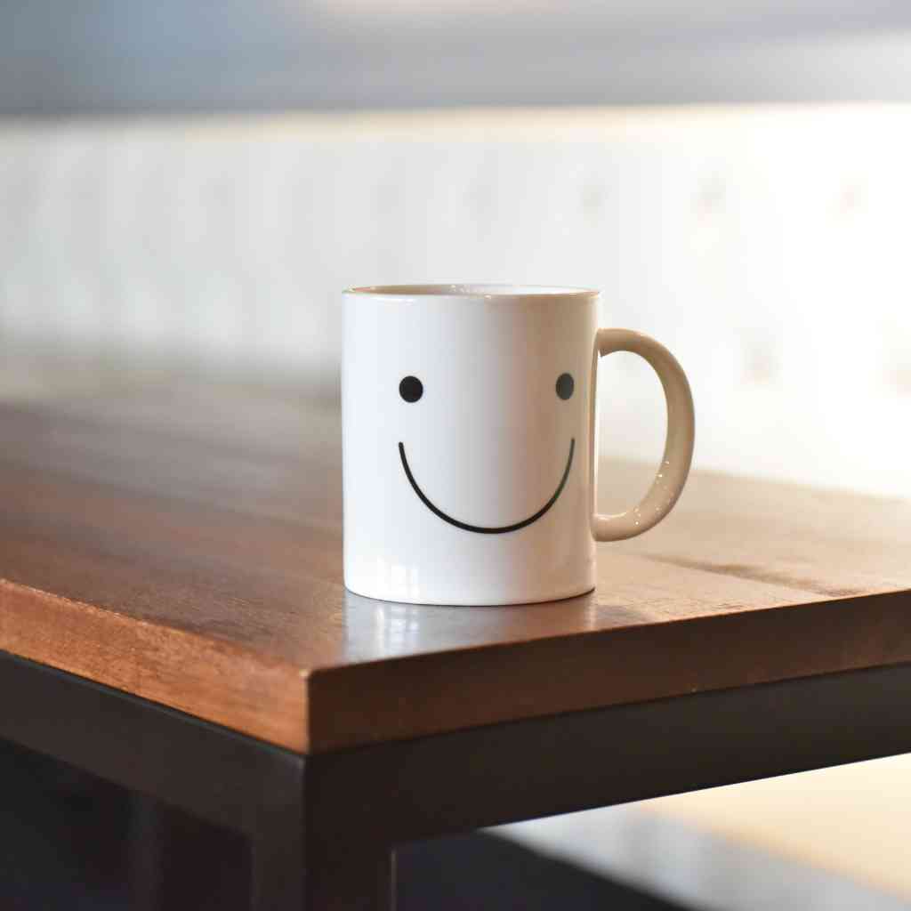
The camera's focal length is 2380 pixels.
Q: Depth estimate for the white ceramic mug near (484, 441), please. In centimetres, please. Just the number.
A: 73.3
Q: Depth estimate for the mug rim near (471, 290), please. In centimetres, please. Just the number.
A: 80.0
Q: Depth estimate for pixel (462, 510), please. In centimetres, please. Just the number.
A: 73.1
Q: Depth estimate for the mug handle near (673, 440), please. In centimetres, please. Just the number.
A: 78.0
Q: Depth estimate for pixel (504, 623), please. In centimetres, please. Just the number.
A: 71.1
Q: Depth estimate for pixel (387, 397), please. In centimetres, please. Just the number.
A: 74.4
